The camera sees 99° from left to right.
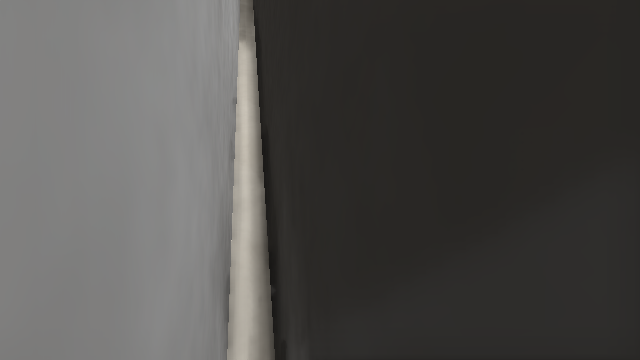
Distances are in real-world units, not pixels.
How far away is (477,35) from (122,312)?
0.197 metres

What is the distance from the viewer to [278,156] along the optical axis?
823 mm

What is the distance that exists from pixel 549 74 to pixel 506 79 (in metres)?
0.016

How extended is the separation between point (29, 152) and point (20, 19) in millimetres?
31

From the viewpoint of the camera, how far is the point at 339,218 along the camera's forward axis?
0.295 meters

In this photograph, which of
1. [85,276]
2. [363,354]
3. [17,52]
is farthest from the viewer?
[363,354]

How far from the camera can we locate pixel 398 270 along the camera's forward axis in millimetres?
182

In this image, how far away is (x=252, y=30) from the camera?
9.061 feet

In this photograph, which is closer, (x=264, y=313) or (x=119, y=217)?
(x=119, y=217)

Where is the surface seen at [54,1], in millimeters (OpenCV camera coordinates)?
(-74, -50, 76)

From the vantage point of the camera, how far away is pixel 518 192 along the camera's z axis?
103 mm

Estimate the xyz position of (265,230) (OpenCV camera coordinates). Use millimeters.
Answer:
(-242, 225, 1220)

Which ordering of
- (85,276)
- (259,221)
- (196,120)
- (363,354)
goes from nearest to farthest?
(85,276)
(363,354)
(196,120)
(259,221)

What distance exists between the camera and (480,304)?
0.119 metres

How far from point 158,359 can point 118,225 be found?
108 millimetres

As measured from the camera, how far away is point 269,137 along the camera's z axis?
3.672ft

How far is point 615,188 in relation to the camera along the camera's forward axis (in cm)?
7.6

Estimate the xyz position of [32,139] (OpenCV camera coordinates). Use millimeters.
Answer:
(-72, -10, 69)

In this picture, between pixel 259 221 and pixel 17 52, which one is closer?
pixel 17 52

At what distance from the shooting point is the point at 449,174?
0.137 m

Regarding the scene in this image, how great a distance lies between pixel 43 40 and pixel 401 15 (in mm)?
180

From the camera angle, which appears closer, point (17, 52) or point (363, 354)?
point (17, 52)

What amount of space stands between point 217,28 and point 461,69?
54.3cm
